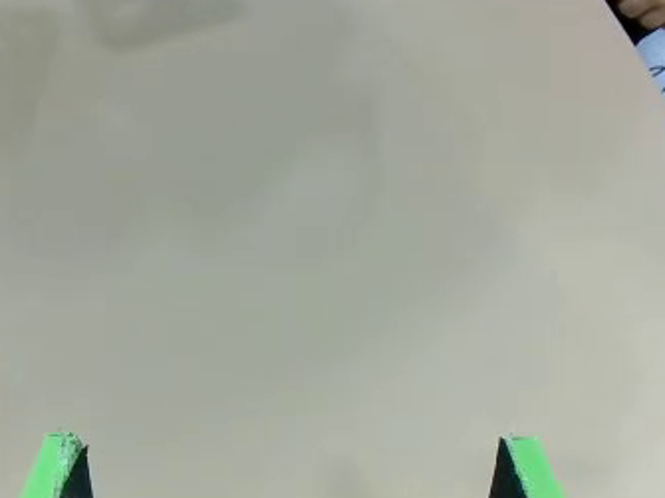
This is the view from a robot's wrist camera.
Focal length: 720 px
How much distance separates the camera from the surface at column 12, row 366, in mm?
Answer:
341 mm
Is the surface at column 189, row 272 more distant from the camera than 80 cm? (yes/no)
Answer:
no
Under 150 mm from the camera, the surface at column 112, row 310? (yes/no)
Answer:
no
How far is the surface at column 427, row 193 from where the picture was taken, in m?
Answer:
0.422 m
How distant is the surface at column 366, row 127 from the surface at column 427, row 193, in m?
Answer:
0.053 m
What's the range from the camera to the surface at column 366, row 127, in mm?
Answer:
422 mm
